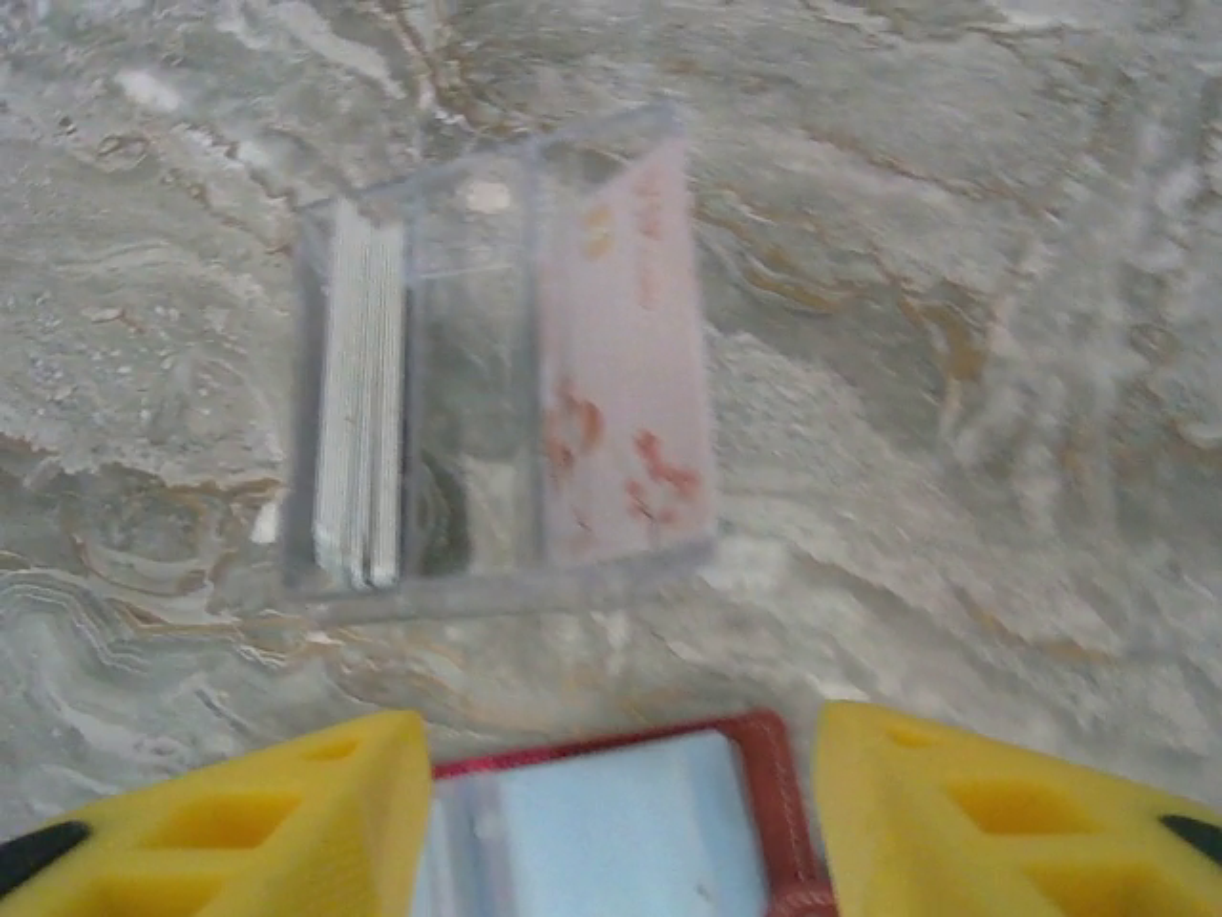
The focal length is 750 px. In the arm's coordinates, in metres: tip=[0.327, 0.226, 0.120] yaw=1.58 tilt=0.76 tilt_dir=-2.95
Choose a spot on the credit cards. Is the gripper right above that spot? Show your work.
Credit cards: pixel (359, 411)
Going straight down, the gripper lands at: (689, 714)
Gap right in the image ≈ -0.065 m
Gap up in the image ≈ 0.067 m
Image right, in the arm's axes = (cos(yaw), sin(yaw)) = (cos(1.58), sin(1.58)) = (-0.009, 1.000)
Image up, in the arm's axes = (-sin(yaw), cos(yaw)) = (-1.000, -0.009)
Move = gap right × image right + gap up × image up = -0.065 × (-0.009, 1.000) + 0.067 × (-1.000, -0.009) = (-0.066, -0.066) m
New position = tip + move = (0.327, 0.226) + (-0.066, -0.066) = (0.261, 0.160) m
Length of the move = √((-0.066)² + (-0.066)²) = 0.093 m
Lined up (within 0.02 m)? 0.093 ≥ 0.02, so no
